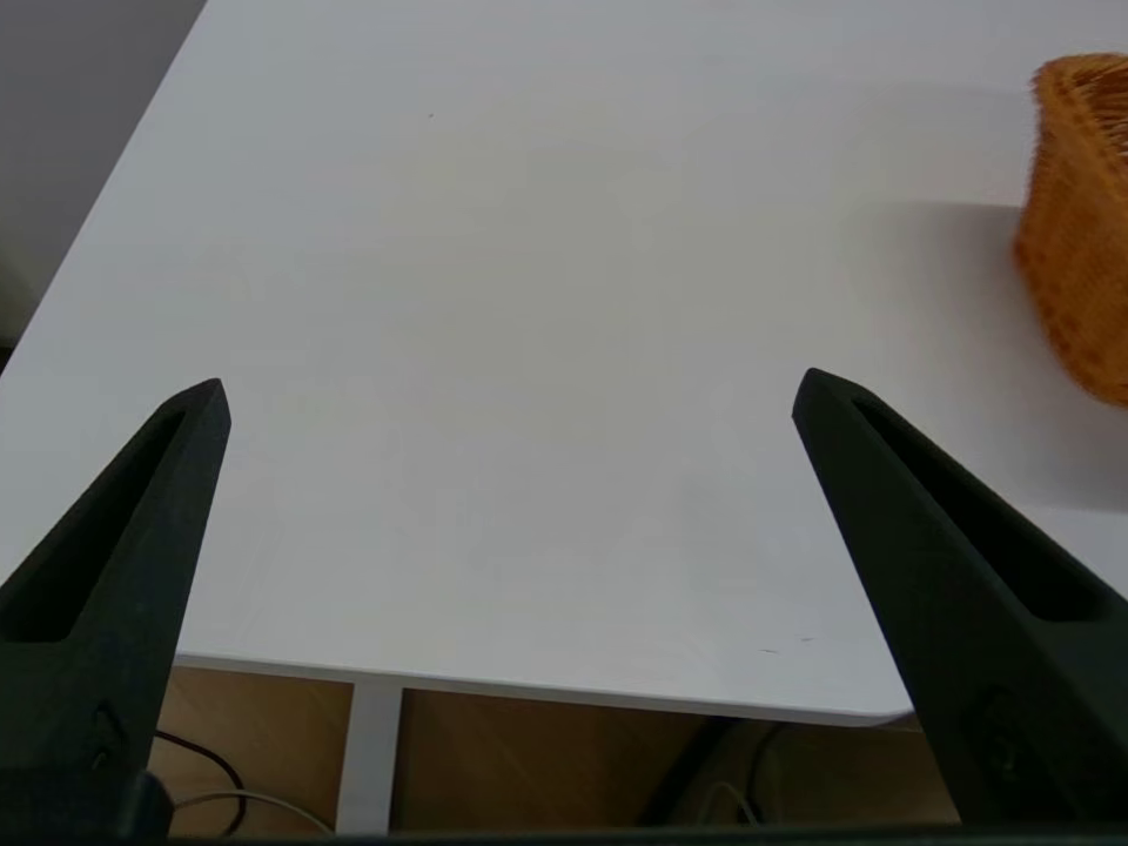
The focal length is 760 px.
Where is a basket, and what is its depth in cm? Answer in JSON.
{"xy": [1121, 222], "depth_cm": 32.9}
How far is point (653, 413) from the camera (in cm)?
36.8
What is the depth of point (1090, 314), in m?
0.37
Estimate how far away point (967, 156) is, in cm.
48.9
